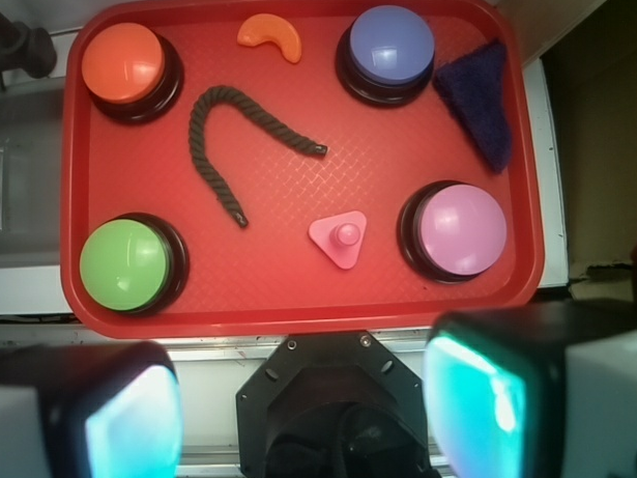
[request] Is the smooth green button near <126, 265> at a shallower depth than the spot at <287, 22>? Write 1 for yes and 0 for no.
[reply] 1
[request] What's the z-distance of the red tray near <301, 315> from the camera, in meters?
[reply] 0.280 meters
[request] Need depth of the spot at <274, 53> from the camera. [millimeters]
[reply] 302 millimeters
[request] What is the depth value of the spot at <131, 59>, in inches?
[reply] 10.3 inches
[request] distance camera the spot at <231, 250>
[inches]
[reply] 11.3 inches
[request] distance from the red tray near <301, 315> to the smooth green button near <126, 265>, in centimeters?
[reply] 14.1 centimeters
